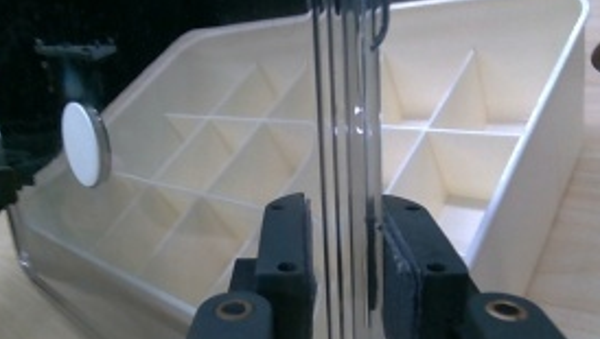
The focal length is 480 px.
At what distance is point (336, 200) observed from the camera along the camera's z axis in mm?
81

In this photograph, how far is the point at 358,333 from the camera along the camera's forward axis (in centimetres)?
8.5

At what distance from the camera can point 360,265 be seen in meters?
0.083

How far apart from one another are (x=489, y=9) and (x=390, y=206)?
0.578 feet

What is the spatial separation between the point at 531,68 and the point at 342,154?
0.202 metres

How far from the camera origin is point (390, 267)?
8.3 cm

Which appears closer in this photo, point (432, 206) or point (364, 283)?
point (364, 283)

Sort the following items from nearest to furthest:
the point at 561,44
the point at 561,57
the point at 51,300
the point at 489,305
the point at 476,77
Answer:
1. the point at 489,305
2. the point at 561,57
3. the point at 561,44
4. the point at 476,77
5. the point at 51,300

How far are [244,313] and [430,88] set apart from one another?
244 mm

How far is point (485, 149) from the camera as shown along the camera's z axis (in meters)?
0.216

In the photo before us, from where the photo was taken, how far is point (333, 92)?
0.079 metres

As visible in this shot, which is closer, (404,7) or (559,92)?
(559,92)

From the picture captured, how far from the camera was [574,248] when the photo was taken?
0.204m

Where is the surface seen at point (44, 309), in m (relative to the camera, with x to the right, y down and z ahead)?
(-0.194, 0.107, 0.353)

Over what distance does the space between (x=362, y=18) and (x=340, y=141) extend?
0.020 m

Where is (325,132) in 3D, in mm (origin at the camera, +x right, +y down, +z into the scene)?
(4, -6, 79)

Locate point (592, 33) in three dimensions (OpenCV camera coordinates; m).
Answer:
(0.180, -0.083, 0.299)

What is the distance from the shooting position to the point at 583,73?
20.9 centimetres

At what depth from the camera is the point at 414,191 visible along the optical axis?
232mm

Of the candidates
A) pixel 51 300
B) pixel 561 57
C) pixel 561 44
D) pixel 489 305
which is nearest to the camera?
pixel 489 305

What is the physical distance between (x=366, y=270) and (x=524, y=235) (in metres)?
0.120
